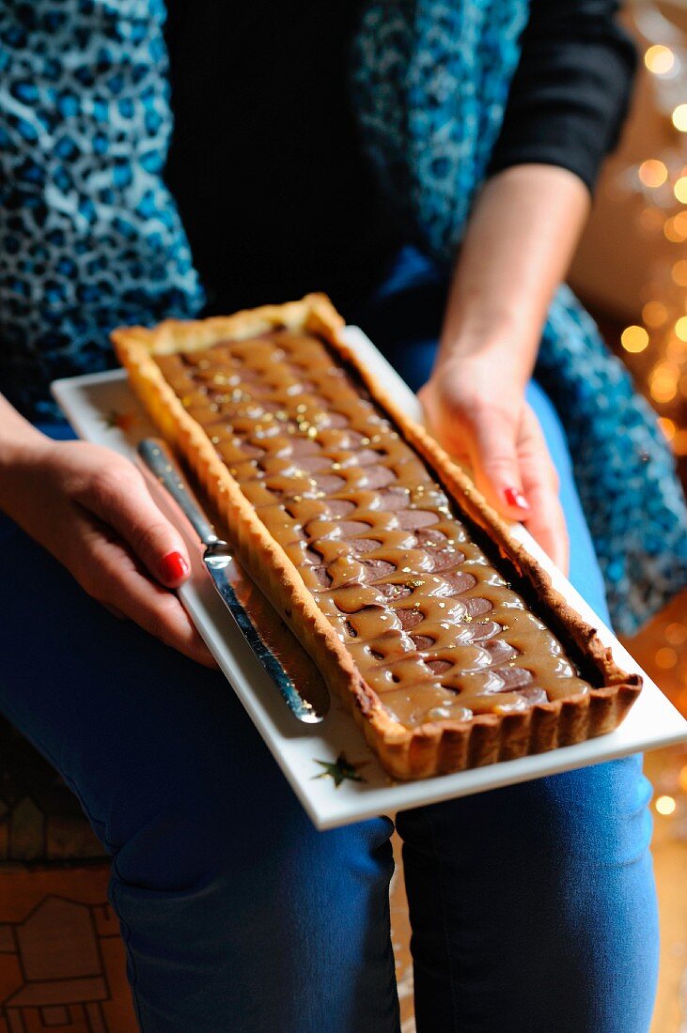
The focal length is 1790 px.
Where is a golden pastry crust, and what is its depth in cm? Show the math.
Position in the image: (302, 605)
Edges: (153, 328), (550, 749)
Size in the image = √((550 - 153)² + (749 - 328)²) = 579 px
Physical size ≈ 29.2 cm
Distance = focal length · physical size / size in the image = 1790 · 29.2 / 579 = 90.3 cm
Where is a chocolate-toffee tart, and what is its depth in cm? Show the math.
Position in the image: (373, 543)
Edges: (179, 323), (554, 745)
Size in the image = √((554 - 179)² + (745 - 323)²) = 565 px
Physical size ≈ 29.7 cm
Distance = focal length · physical size / size in the image = 1790 · 29.7 / 565 = 94.1 cm
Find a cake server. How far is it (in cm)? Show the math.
Position in the image: (221, 575)
Edges: (147, 438), (310, 723)
Size in the image = √((310 - 147)² + (723 - 438)²) = 328 px
Physical size ≈ 17.5 cm
Distance = focal length · physical size / size in the image = 1790 · 17.5 / 328 = 95.5 cm
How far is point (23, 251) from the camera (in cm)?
110.8
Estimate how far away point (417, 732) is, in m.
0.823
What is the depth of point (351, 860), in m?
0.923
